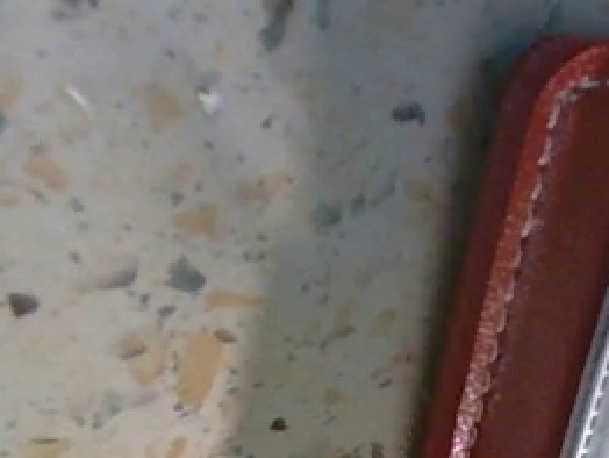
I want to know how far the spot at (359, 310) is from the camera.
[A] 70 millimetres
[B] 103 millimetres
[A]

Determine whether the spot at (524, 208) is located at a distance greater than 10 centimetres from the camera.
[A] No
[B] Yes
[A]

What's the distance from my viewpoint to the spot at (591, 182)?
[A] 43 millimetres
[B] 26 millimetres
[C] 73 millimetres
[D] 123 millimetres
[C]

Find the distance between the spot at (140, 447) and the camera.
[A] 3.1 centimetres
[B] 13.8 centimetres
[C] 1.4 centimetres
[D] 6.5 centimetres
[D]

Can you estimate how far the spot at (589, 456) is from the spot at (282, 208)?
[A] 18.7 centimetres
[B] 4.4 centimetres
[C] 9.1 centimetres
[B]

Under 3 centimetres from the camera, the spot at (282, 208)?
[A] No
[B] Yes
[A]

